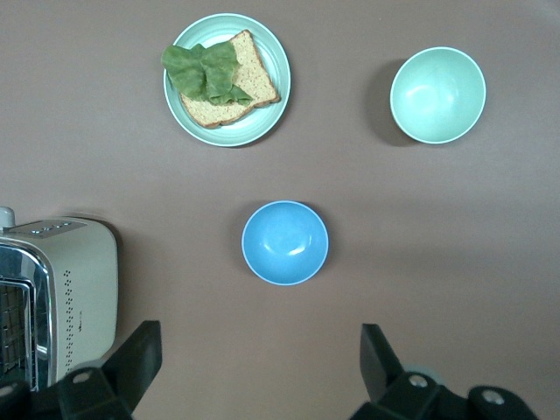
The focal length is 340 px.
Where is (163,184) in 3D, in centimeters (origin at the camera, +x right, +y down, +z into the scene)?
(-20.5, -5.1, 58.0)

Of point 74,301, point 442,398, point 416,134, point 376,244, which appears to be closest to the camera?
point 442,398

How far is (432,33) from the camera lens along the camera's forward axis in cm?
52.3

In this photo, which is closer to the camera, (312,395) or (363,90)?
(363,90)

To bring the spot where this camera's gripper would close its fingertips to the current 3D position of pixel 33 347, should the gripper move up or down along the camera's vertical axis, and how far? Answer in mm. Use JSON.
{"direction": "down", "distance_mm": 113}

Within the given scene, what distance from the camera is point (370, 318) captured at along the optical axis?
0.594 metres

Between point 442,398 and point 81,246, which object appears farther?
point 81,246

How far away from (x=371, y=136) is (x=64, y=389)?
52.8 centimetres

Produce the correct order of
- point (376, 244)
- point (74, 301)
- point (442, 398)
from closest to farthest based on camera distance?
point (442, 398)
point (74, 301)
point (376, 244)

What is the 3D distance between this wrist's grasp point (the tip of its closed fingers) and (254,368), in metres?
0.508

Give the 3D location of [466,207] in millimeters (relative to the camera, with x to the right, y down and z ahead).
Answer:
(304, -10, 557)

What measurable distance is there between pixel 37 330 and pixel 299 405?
446 millimetres

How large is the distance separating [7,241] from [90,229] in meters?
0.123

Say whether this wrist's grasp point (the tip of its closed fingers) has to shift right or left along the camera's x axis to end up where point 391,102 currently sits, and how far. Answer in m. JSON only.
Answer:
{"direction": "right", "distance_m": 0.168}

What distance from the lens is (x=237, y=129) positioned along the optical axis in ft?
1.823

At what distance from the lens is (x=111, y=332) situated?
58.7 cm

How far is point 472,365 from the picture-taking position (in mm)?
594

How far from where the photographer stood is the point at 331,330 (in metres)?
0.601

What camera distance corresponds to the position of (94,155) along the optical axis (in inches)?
22.77

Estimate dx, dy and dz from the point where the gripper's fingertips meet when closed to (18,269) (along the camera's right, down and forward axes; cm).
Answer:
(-32.1, 0.7, 25.7)

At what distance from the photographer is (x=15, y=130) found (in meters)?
0.579

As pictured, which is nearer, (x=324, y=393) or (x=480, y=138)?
(x=480, y=138)

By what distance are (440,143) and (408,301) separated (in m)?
0.270

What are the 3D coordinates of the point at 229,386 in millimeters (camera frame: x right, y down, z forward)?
(-99, 321, 627)

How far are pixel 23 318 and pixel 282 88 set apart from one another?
497mm

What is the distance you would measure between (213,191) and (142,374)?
0.463 meters

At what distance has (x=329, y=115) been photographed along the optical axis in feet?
1.802
